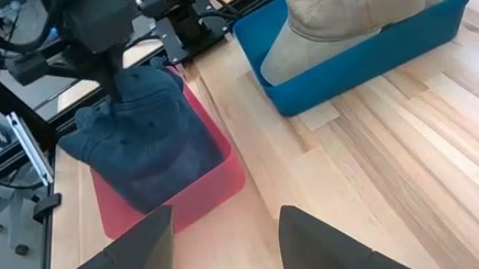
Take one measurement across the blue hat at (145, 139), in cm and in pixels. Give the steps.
Actual span ≈ 14.8 cm
Edges: (104, 178), (187, 101)
Apparent span = √((187 − 104)² + (178 − 101)²) = 113 px
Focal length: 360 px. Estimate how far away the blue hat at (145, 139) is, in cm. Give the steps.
Depth = focal length × actual span / apparent span = 360 × 14.8 / 113 = 47.2 cm
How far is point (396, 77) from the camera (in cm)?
44.1
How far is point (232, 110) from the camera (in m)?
0.55
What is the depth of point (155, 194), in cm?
45.5
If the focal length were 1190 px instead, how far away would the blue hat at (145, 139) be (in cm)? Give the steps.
Depth = focal length × actual span / apparent span = 1190 × 14.8 / 113 = 155.9 cm
